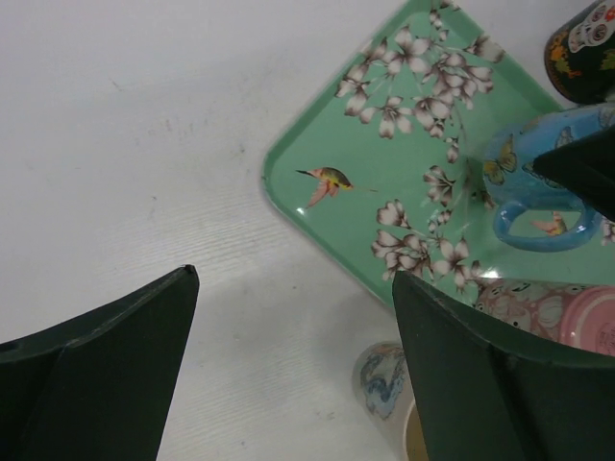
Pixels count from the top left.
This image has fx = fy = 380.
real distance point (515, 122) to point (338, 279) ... 27 centimetres
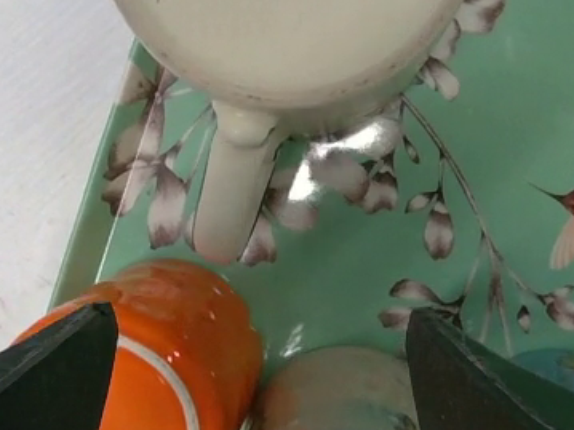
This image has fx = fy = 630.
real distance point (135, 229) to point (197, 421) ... 11 centimetres
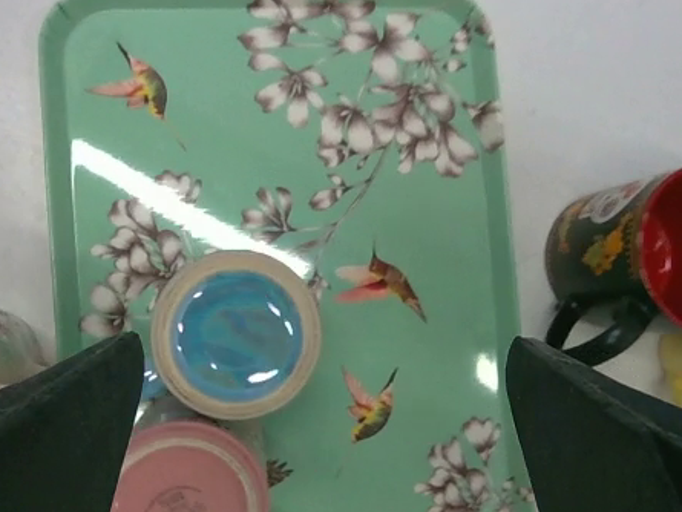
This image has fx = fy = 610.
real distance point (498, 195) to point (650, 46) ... 18 centimetres
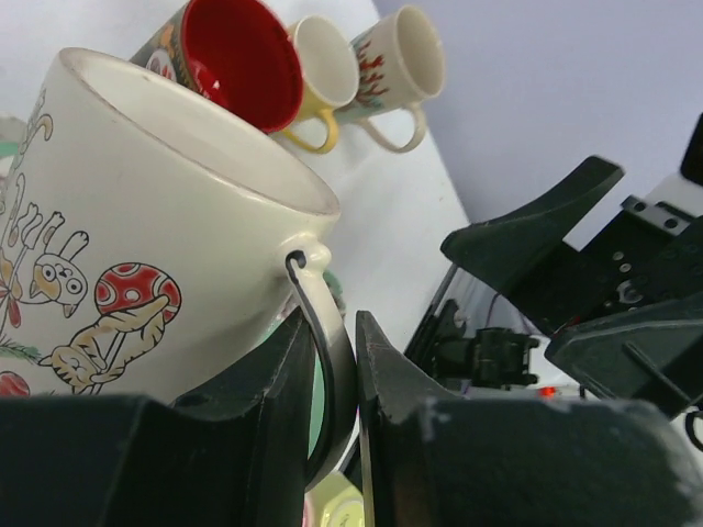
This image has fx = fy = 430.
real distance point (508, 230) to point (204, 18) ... 26 centimetres
